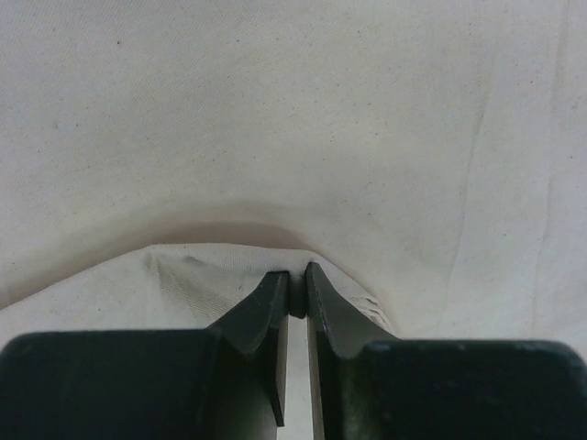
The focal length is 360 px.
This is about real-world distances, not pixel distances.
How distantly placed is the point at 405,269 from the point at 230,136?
10.1 centimetres

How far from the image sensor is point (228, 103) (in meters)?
0.13

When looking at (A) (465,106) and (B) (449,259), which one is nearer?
(A) (465,106)

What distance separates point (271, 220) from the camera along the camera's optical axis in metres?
0.15

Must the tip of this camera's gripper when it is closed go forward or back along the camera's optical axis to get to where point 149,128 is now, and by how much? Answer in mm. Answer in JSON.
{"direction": "back", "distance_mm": 21}

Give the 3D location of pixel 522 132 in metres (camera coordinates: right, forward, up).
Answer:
(0.088, 0.143, 0.037)

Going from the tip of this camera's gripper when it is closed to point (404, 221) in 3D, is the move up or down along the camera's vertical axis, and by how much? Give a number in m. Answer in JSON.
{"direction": "up", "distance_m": 0.020}

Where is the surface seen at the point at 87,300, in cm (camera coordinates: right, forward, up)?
(-9.0, 15.1, -3.2)

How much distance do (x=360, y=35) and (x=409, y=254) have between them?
0.10m

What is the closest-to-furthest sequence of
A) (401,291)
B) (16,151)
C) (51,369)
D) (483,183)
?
(51,369) → (16,151) → (483,183) → (401,291)

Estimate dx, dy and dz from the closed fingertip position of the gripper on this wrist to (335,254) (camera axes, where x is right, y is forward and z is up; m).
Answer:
(0.017, 0.014, 0.005)

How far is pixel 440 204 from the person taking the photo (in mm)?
156

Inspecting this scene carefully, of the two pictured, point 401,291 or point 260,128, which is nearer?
point 260,128

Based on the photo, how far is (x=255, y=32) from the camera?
11.6 cm

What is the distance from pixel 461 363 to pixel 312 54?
11.4 centimetres

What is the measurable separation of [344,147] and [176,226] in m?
0.07

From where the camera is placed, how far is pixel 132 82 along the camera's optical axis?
0.12m

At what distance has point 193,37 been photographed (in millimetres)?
115

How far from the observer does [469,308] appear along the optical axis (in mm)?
190

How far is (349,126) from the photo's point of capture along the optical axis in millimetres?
135

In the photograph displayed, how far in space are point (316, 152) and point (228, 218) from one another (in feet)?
0.15

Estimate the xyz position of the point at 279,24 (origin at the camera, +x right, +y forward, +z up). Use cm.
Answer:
(-0.7, 11.6, 6.5)

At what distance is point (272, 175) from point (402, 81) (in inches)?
2.31

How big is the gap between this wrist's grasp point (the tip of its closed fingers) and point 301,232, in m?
0.02

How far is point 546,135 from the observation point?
0.14m

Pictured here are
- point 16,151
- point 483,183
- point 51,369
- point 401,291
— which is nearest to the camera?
point 51,369
